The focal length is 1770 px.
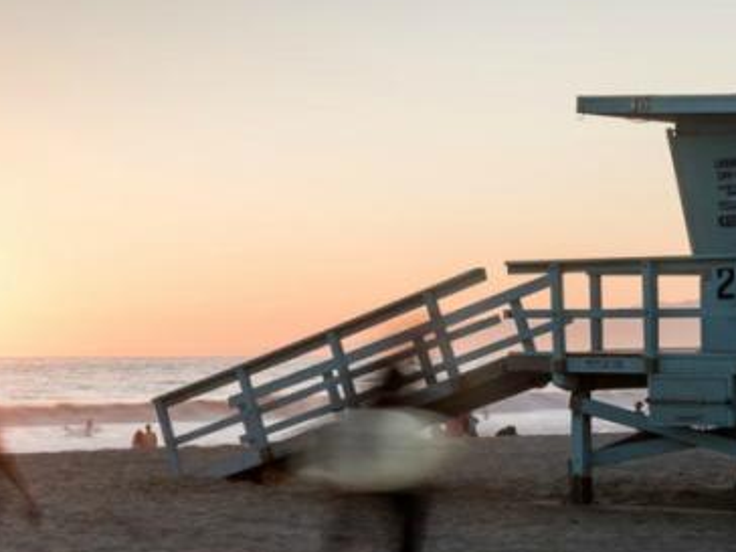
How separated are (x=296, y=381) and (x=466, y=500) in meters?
2.48

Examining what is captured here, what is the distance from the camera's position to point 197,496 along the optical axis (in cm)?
2039

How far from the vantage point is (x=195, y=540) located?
625 inches

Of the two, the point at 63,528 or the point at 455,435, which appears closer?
the point at 63,528

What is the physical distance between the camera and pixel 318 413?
19834mm

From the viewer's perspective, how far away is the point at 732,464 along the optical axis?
1040 inches

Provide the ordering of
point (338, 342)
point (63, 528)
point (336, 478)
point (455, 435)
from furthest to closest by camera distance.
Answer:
point (455, 435) > point (338, 342) > point (63, 528) > point (336, 478)

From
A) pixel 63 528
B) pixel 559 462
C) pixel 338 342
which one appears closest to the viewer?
pixel 63 528

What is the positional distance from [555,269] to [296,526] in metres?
3.99

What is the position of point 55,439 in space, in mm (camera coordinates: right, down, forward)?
(-11712, 6141, 66106)

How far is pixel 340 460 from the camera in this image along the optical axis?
11.6m

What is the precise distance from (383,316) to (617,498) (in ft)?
11.2

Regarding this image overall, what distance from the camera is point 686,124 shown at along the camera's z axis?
62.6 ft

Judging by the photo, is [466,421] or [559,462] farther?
[466,421]

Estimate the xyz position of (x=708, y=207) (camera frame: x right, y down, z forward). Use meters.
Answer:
(3.69, -0.74, 19.20)

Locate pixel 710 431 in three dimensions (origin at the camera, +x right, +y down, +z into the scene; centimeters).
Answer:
(382, 174, 1979)

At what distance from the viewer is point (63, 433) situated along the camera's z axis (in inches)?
2767

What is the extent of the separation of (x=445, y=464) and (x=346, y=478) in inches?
567

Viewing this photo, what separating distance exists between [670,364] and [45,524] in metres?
6.52

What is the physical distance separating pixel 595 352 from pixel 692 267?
4.48 ft

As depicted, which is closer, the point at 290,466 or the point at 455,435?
the point at 290,466

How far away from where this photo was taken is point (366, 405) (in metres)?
11.6

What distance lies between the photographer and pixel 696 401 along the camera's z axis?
17866 mm
